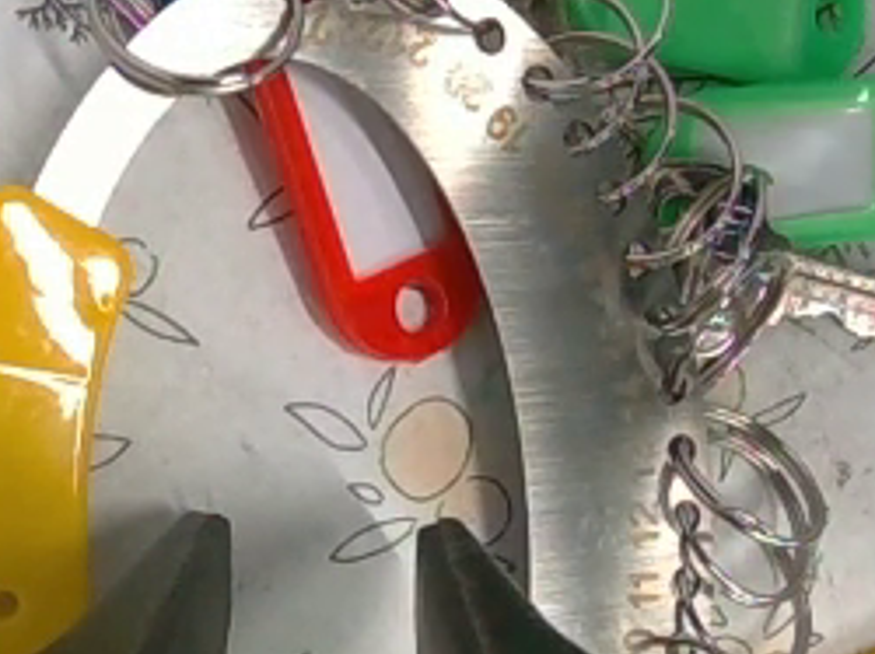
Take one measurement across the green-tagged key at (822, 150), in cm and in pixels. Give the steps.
Real size ≈ 2.0 cm
Opposite edges: (817, 86), (830, 243)
Size in the image = √((830 − 817)² + (243 − 86)²) = 158 px
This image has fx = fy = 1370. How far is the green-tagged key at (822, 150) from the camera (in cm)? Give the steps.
Distance = focal length × real size ÷ size in the image = 1370 × 2.0 ÷ 158 = 17.3 cm
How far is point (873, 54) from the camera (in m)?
0.190
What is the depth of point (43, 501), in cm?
13.6
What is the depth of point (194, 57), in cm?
14.5
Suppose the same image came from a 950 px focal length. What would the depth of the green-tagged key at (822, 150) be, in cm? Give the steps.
Distance = focal length × real size ÷ size in the image = 950 × 2.0 ÷ 158 = 12.0 cm
